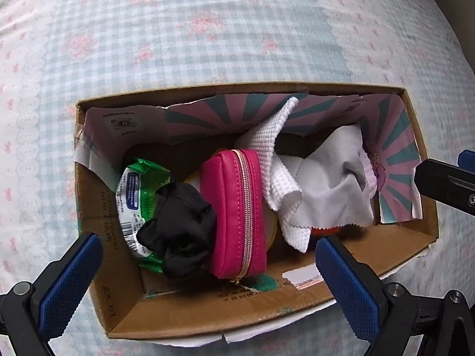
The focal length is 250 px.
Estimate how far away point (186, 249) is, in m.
0.162
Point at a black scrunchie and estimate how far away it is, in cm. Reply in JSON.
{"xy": [180, 231], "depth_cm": 16.0}
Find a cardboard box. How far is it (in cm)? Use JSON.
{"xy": [210, 317], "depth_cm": 15.7}
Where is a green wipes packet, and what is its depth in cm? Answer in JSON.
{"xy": [138, 200], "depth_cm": 20.3}
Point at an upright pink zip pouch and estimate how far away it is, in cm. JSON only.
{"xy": [236, 214], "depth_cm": 17.3}
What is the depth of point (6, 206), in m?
0.232
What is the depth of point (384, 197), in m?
0.252
